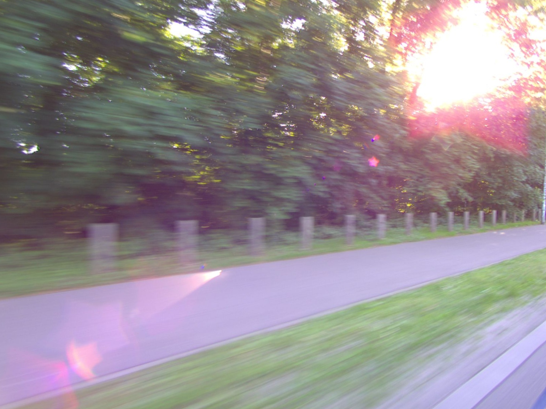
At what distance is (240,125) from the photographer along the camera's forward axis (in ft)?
25.1

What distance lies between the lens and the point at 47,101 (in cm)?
839

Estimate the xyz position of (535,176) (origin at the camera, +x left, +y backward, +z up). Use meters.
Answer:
(-14.81, -19.13, 1.52)

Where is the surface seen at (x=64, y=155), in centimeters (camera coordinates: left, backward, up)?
(327, -565, 75)

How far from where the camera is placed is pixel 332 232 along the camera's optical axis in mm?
10627

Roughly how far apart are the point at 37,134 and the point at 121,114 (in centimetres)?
290

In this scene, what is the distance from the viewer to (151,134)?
234 inches

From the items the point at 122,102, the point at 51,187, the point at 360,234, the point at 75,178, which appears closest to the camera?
the point at 122,102

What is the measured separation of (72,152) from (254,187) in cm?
431

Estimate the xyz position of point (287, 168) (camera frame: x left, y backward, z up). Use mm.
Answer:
(-362, -8433, 836)

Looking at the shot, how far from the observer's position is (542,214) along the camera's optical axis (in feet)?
74.9

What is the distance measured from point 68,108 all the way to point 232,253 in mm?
4270

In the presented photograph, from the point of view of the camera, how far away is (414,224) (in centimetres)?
1424

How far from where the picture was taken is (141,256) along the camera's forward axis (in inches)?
287

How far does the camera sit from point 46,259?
20.6 feet

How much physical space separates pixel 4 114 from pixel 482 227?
56.7ft

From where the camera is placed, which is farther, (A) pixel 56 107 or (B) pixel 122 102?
(A) pixel 56 107

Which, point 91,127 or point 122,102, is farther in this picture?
point 91,127

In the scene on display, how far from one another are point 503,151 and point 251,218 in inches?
611

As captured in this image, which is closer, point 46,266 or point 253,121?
point 46,266

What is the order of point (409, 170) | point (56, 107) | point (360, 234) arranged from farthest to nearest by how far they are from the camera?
point (409, 170) → point (360, 234) → point (56, 107)

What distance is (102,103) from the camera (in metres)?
6.47

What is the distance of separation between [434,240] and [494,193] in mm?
9326
